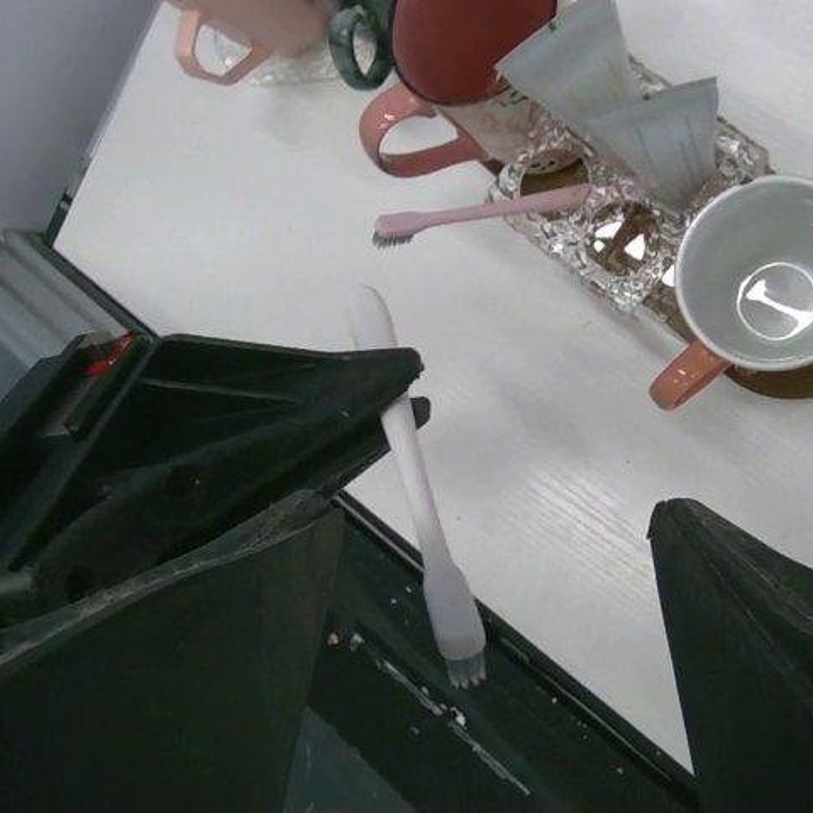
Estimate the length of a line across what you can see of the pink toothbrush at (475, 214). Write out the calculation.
True size ≈ 10.7 cm
Edge pixels: (375, 233), (588, 194)
Size in pixels = √((588 - 375)² + (233 - 194)²) = 217 px
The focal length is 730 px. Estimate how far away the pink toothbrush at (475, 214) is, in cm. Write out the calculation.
Depth = focal length × true size / size in pixels = 730 × 10.7 / 217 = 36.0 cm
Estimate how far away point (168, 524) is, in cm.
17.3
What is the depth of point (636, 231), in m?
0.35
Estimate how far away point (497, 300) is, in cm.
48.9
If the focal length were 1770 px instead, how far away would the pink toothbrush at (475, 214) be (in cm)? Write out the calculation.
Depth = focal length × true size / size in pixels = 1770 × 10.7 / 217 = 87.3 cm
